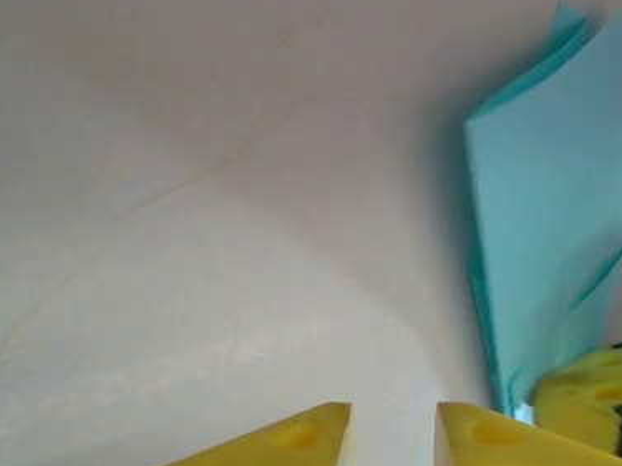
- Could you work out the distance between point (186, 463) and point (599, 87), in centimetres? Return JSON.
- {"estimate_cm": 21.2}
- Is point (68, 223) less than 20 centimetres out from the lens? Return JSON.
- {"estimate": true}
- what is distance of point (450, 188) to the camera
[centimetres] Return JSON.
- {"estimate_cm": 20.2}
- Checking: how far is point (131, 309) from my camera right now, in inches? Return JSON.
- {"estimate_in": 6.2}
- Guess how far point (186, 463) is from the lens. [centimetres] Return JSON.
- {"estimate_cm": 7.7}
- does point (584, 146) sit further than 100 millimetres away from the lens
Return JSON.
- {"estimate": true}
